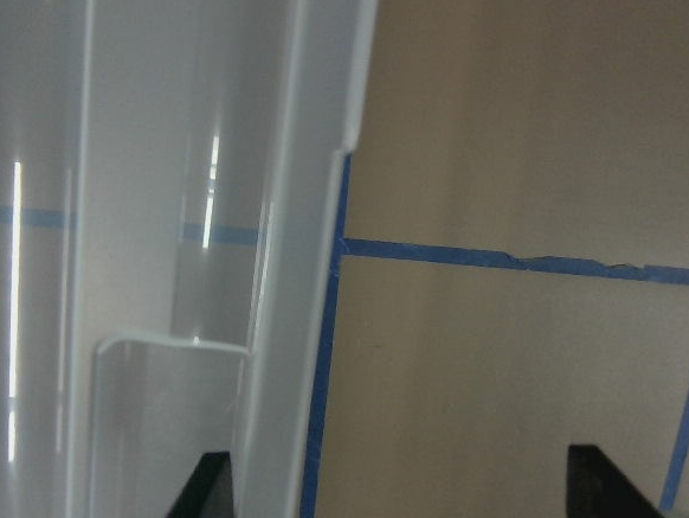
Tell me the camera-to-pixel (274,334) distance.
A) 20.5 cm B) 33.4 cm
B) 33.4 cm
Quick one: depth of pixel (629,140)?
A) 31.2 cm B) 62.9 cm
A) 31.2 cm
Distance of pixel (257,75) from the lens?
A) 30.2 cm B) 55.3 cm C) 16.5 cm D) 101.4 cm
A) 30.2 cm
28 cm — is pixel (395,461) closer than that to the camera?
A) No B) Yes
A) No
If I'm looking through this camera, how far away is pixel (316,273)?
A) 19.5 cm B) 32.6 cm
B) 32.6 cm
